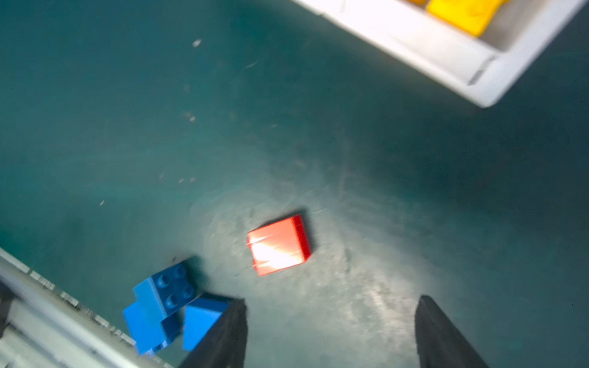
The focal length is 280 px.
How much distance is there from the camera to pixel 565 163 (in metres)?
0.16

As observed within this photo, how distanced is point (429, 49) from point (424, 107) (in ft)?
0.15

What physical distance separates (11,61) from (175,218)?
265 mm

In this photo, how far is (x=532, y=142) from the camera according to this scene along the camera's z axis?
0.17 meters

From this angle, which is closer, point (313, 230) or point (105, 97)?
point (313, 230)

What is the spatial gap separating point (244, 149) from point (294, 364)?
0.16 meters

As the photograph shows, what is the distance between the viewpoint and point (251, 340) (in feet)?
0.79

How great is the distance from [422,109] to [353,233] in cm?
9.7

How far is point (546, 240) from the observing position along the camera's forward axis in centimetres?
16.6

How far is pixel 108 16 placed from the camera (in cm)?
28.5

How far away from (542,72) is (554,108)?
23mm

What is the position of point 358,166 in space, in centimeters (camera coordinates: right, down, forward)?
(4.9, -1.3, 20.6)

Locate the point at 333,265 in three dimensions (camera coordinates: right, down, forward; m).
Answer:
(0.031, 0.057, 0.215)

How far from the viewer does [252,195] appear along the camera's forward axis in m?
0.24

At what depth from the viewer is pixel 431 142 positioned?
188mm

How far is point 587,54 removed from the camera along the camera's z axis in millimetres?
154

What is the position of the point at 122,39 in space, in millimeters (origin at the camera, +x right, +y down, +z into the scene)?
(-164, -131, 280)

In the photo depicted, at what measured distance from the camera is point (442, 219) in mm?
187

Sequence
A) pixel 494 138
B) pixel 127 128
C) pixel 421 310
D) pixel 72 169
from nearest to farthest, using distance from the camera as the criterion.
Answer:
pixel 421 310, pixel 494 138, pixel 127 128, pixel 72 169

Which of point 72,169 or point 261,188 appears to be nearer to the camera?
point 261,188

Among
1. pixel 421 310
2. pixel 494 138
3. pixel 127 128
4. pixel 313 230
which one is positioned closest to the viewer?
pixel 421 310

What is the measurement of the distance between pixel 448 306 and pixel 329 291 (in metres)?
0.08
